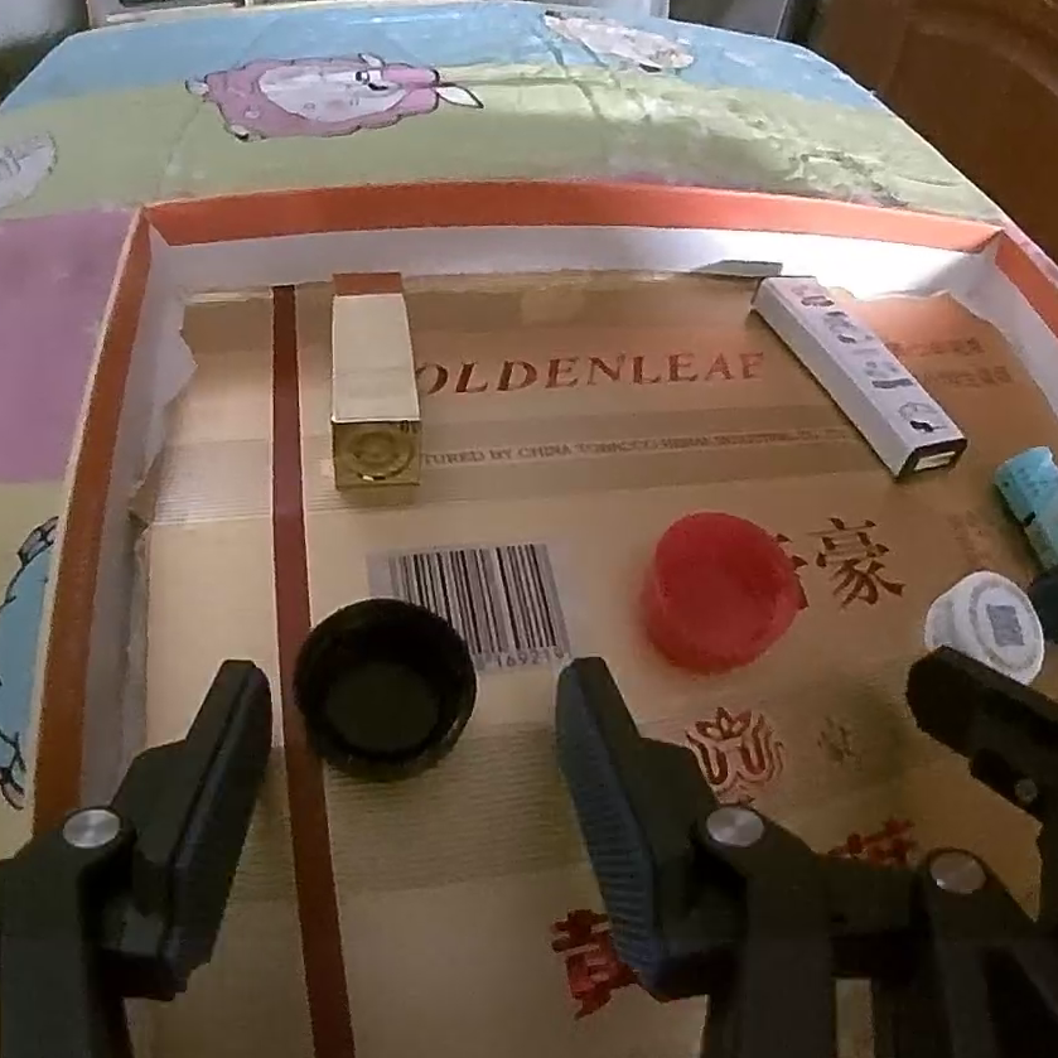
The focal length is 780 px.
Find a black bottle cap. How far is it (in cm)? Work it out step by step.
Location: (381, 676)
Opposite edges: (355, 603), (415, 772)
Size in pixels = √((415 - 355)² + (772 - 603)²) = 179 px
True size ≈ 3.0 cm
Depth = focal length · true size / size in pixels = 780 · 3.0 / 179 = 13.1 cm
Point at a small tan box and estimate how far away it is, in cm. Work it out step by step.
Location: (375, 402)
Opposite edges: (332, 381), (413, 379)
Size in pixels = √((413 - 332)² + (381 - 379)²) = 81 px
True size ≈ 1.7 cm
Depth = focal length · true size / size in pixels = 780 · 1.7 / 81 = 16.4 cm
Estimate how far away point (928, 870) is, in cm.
6.3
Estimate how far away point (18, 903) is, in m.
0.06
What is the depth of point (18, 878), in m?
0.07
